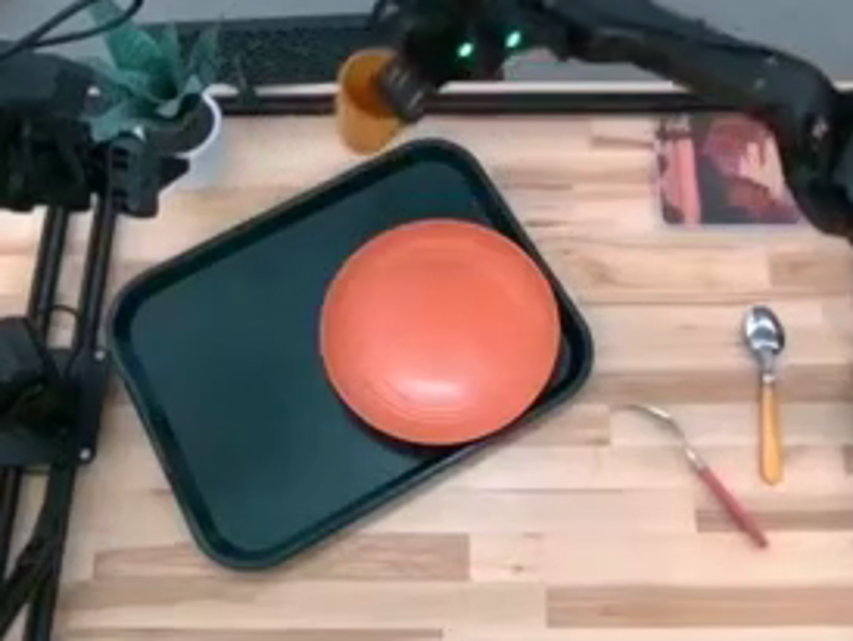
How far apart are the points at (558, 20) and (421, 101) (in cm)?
16.7
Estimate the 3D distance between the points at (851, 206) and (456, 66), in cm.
36.0
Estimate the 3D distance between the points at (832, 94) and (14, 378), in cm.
73.7
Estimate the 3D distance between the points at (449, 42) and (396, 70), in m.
0.055
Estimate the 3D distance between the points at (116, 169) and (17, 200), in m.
0.075
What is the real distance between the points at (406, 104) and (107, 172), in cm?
26.4
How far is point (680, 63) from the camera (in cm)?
75.6
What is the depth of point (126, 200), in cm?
70.5
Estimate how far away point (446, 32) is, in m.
0.875
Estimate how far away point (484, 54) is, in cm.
86.1
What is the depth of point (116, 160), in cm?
70.7
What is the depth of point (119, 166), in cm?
70.5
